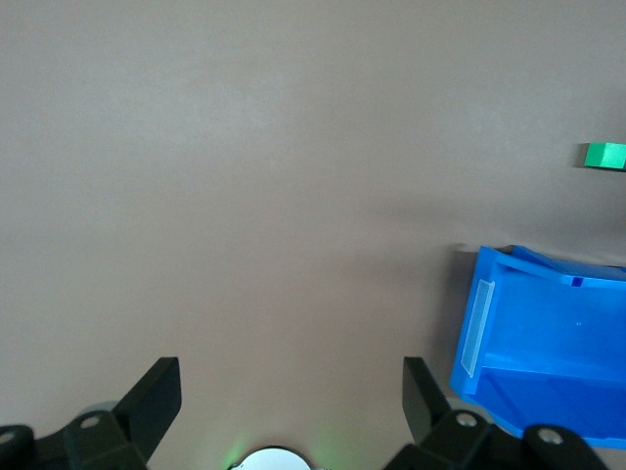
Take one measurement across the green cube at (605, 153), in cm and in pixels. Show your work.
Physical size ≈ 3.6 cm
Opposite edges: (605, 143), (605, 167)
Size in the image = 167 - 143 = 24 px
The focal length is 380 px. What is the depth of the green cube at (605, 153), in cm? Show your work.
Depth = focal length * physical size / size in the image = 380 * 3.6 / 24 = 57.0 cm
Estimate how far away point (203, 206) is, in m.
0.614
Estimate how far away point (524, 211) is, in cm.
60.1
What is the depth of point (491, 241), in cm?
61.4
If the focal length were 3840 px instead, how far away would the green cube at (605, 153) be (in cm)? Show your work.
Depth = focal length * physical size / size in the image = 3840 * 3.6 / 24 = 576.0 cm
